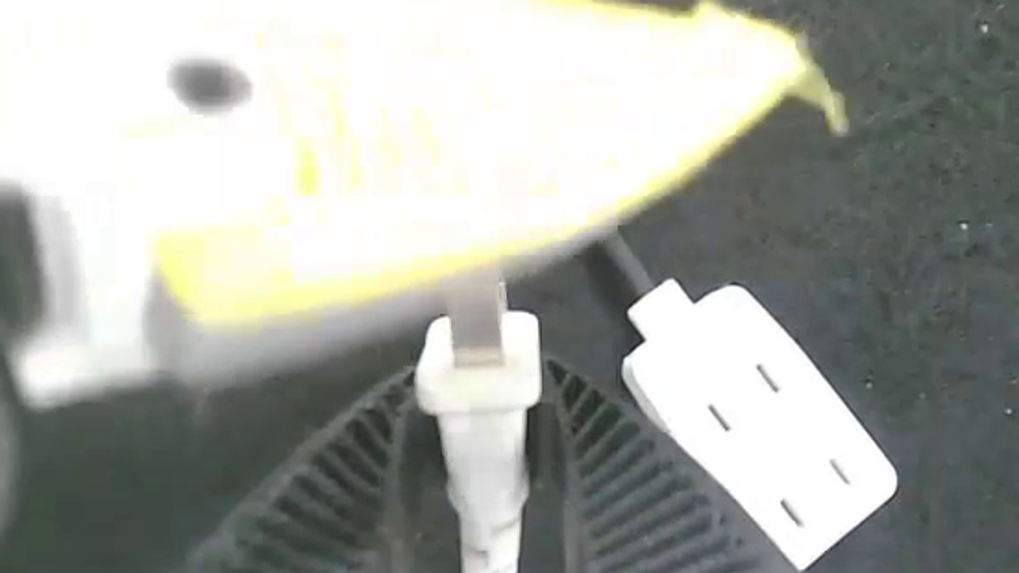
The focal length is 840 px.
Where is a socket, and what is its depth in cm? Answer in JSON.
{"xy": [762, 437], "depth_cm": 15.3}
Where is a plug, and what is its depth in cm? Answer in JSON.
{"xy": [489, 488], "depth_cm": 11.8}
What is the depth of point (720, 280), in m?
0.177
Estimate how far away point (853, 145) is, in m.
0.183
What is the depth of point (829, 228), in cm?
18.0
